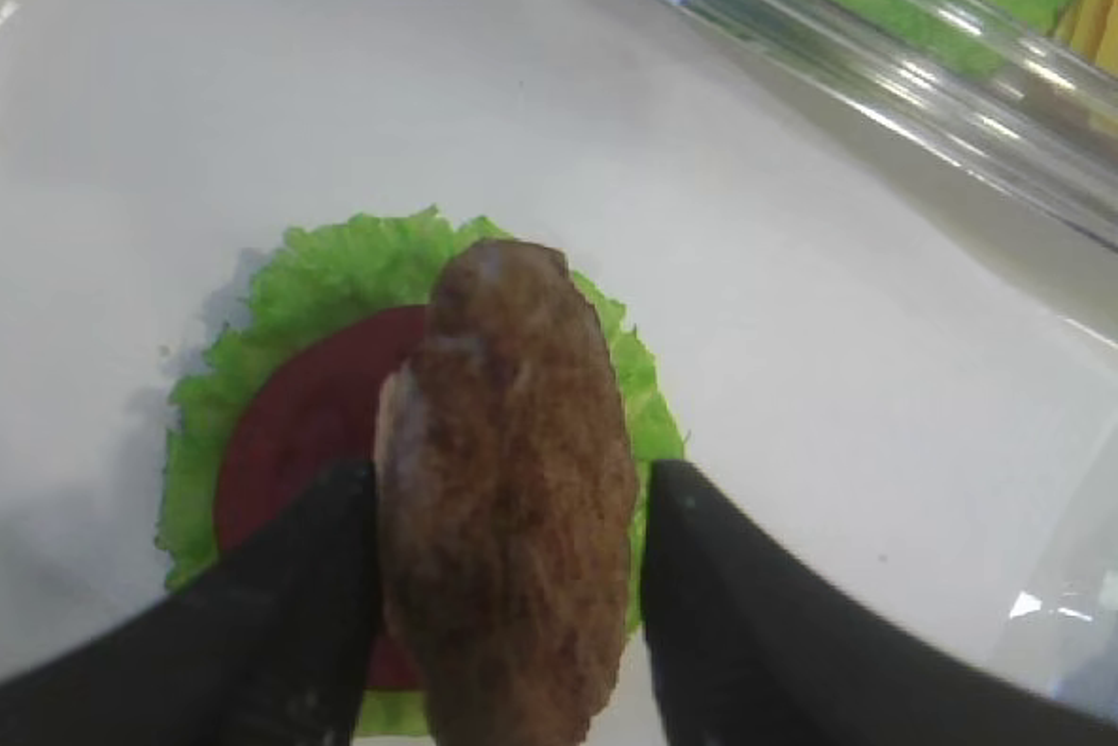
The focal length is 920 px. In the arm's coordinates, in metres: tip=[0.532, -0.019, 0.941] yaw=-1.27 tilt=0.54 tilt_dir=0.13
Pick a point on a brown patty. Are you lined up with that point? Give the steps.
Brown patty: pixel (507, 520)
Going straight down, the gripper lands at: (515, 529)
Offset right in the image ≈ -0.003 m
Offset up in the image ≈ 0.002 m
Image right, in the arm's axes = (cos(yaw), sin(yaw)) = (cos(-1.27), sin(-1.27)) = (0.296, -0.955)
Image up, in the arm's axes = (-sin(yaw), cos(yaw)) = (0.955, 0.296)
Move = offset right × image right + offset up × image up = -0.003 × (0.296, -0.955) + 0.002 × (0.955, 0.296) = (0.001, 0.003) m
Target = tip + move = (0.532, -0.019) + (0.001, 0.003) = (0.533, -0.016) m
Length of the move = √(0.001² + 0.003²) = 0.003 m
Lined up (within 0.02 m)? 0.003 < 0.02, so yes
